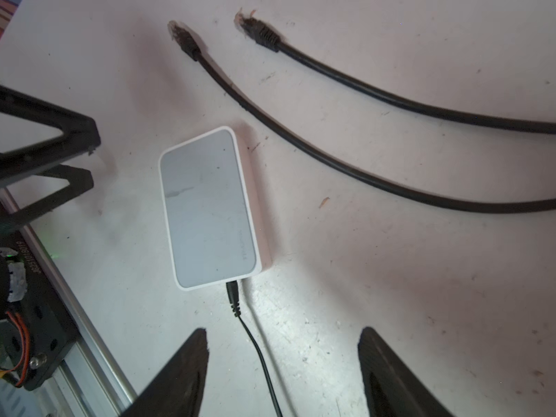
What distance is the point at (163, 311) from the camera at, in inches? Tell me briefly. The z-distance from the camera to the point at (163, 311) is 7.8 inches.
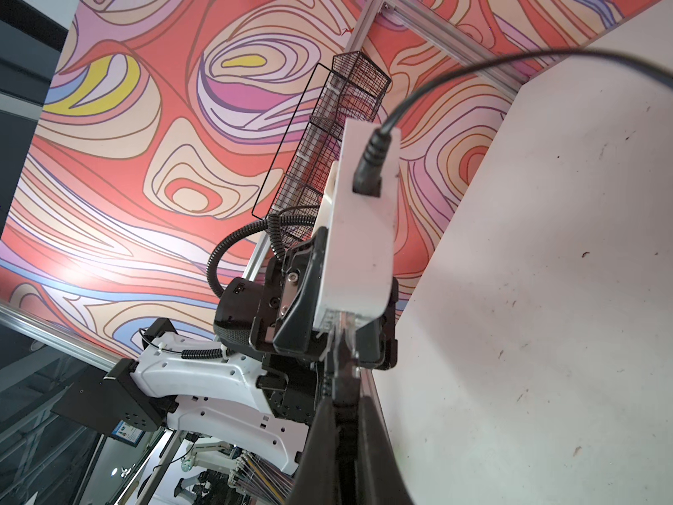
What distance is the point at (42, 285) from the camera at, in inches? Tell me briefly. The z-distance from the camera to the point at (42, 285) is 28.1 inches.
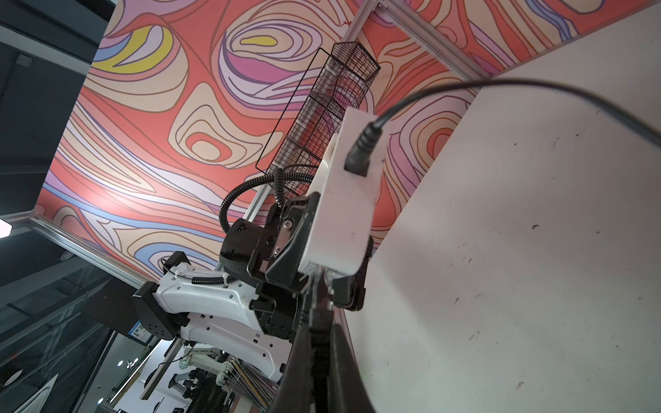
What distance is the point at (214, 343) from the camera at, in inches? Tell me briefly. The z-distance from the camera to the point at (214, 343) is 15.7 inches.
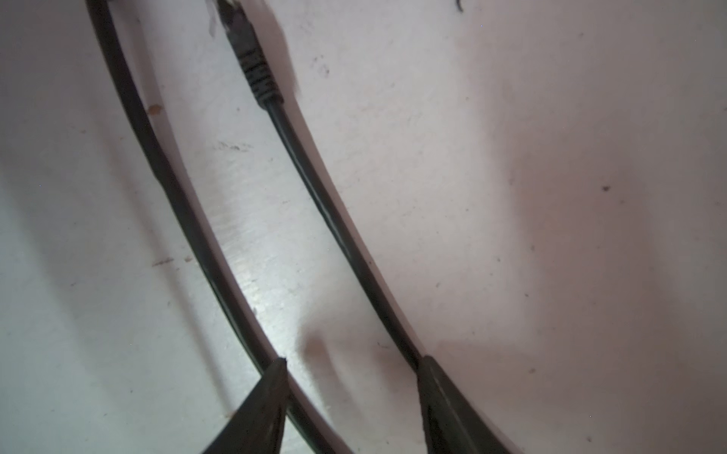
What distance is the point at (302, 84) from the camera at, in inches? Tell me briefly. The z-distance from the camera to the point at (302, 84) is 3.8 inches.
